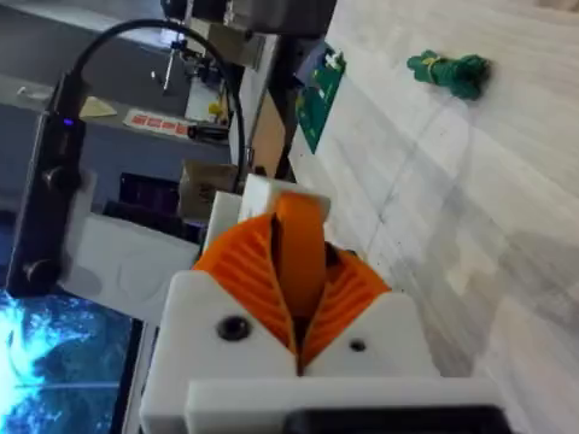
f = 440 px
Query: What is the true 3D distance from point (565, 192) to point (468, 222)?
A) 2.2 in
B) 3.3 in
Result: B
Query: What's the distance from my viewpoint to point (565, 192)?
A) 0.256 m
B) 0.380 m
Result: A
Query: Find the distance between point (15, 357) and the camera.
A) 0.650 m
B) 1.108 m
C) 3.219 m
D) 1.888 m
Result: C
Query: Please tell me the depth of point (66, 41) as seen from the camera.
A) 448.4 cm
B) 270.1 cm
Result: A
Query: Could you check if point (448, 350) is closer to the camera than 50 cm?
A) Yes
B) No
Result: A
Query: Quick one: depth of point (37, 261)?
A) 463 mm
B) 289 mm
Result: B
